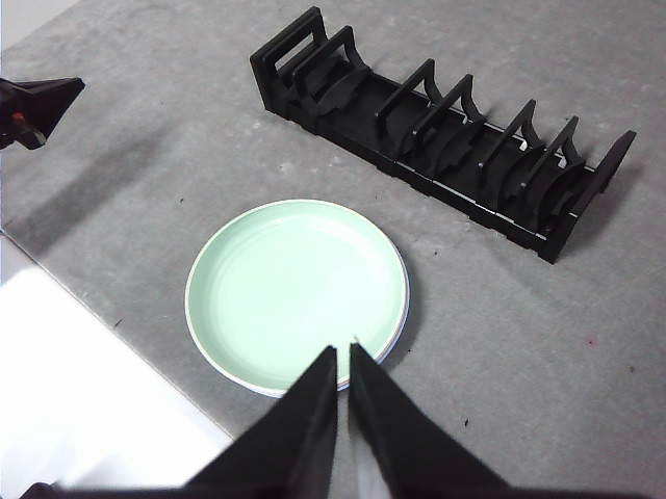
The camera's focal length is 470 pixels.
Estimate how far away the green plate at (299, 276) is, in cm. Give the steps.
Physical size ≈ 20.9 cm
Opposite edges: (185, 309), (407, 283)
Size in the image = sqrt((407 - 185)^2 + (309 - 283)^2) = 224 px
Depth = focal length * physical size / size in the image = 470 * 20.9 / 224 = 43.9 cm
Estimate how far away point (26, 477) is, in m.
0.407
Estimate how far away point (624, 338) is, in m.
0.411
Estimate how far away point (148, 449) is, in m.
0.409
